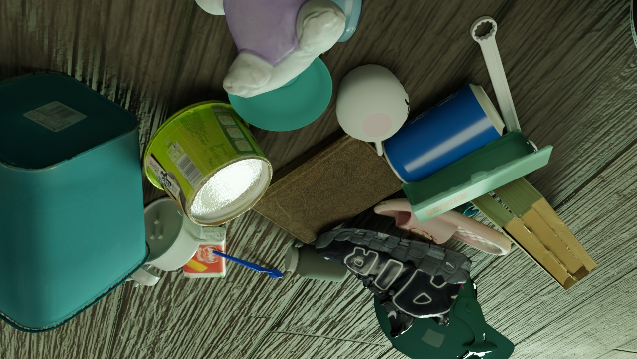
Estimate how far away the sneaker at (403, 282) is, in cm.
73.1
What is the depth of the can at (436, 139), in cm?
61.1
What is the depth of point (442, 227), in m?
0.696
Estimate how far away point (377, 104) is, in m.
0.541
